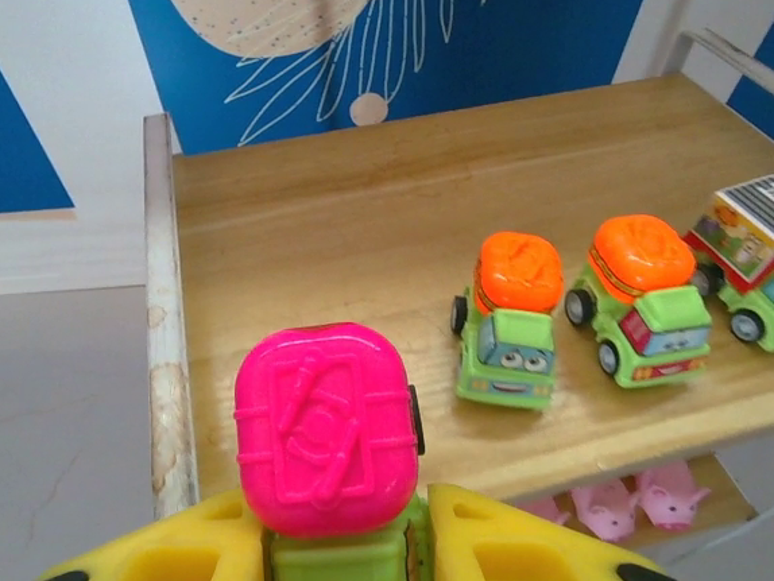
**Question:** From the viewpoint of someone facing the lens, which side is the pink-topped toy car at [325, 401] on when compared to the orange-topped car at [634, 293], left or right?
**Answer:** right

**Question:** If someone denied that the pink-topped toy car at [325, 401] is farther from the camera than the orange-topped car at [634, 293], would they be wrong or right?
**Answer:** right

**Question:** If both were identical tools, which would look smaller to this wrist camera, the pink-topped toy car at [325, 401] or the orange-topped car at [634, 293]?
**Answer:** the orange-topped car

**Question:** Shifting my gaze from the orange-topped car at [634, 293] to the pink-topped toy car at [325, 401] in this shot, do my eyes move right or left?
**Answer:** left

